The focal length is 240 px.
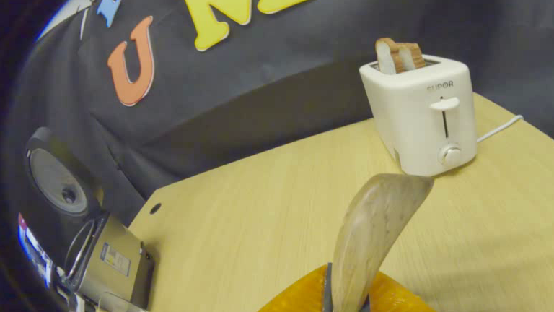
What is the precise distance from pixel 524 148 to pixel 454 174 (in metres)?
0.15

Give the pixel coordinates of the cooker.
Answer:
[113, 261]

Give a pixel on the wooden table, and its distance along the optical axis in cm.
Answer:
(531,246), 11.7 cm

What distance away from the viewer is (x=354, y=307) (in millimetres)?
77

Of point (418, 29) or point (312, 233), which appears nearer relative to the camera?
point (312, 233)

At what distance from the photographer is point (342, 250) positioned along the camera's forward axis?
8.3 cm

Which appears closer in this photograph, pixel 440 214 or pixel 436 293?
pixel 436 293

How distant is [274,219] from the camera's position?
1.247ft

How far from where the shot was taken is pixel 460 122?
0.779 ft

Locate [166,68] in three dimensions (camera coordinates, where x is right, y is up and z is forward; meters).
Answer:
(-0.357, 0.303, 0.631)

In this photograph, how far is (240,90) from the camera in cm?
57.8

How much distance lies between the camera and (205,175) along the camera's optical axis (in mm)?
735

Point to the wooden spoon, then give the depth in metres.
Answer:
[380, 217], 0.079 metres

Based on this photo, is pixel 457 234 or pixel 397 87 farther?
pixel 397 87

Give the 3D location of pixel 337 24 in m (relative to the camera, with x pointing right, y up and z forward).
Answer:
(0.100, 0.309, 0.411)

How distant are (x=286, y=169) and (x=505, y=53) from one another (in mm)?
593

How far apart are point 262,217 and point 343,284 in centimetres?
33.3

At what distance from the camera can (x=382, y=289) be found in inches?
3.62

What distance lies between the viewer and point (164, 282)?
0.36m

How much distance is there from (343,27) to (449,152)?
34.8 centimetres
